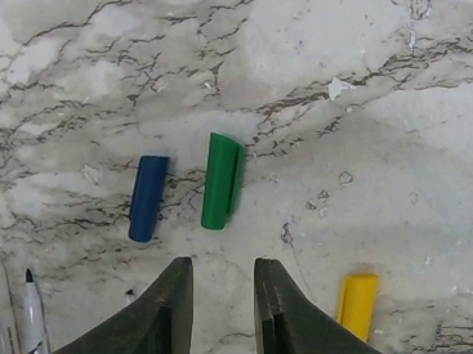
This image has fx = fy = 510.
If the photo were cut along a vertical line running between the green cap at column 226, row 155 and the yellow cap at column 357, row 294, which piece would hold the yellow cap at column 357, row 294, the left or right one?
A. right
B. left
A. right
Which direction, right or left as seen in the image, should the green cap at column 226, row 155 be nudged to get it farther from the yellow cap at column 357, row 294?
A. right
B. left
B. left
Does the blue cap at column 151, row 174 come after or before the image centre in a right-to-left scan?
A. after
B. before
A. after
